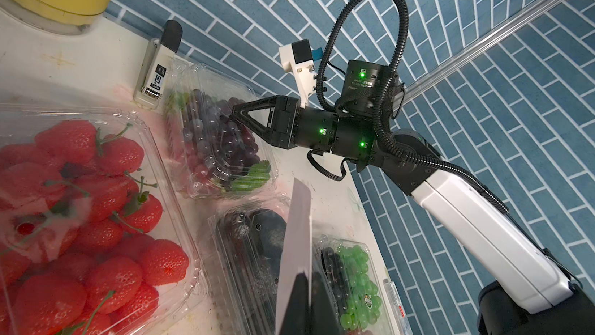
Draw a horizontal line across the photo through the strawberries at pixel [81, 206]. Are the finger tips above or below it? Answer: below
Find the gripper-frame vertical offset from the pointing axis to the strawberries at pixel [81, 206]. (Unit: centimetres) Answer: 5.0 cm down
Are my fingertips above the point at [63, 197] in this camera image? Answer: no
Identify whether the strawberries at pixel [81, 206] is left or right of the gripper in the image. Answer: left
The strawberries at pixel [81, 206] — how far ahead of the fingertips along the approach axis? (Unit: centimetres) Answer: 9.4 cm
